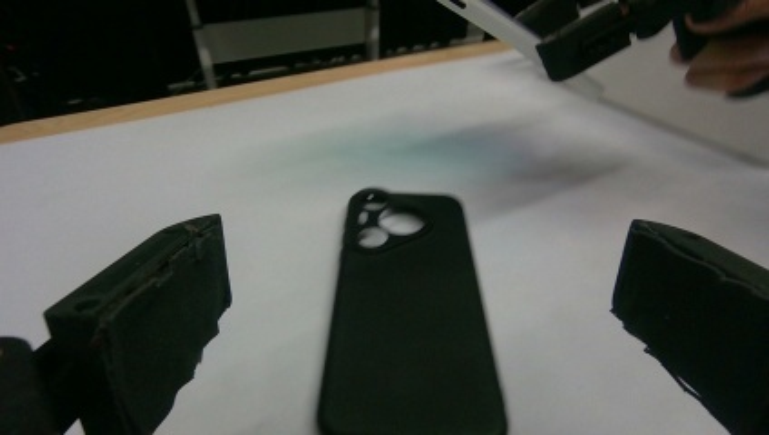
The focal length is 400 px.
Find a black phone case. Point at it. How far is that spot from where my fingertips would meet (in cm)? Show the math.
Where the fingertips would meet: pixel (418, 244), depth ≈ 11.4 cm
Black phone case: pixel (408, 374), depth ≈ 17.0 cm
Ahead = object depth − fingertip depth = 17.0 − 11.4 = 5.6 cm
Right of the fingertips ≈ 0.1 cm
Down from the fingertips ≈ 6.0 cm
Straight-line distance = √(ahead² + right² + down²) = √(5.6² + 0.1² + 6.0²) = 8.2 cm
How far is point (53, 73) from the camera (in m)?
1.62
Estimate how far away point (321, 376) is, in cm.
18.0
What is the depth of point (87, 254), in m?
0.23
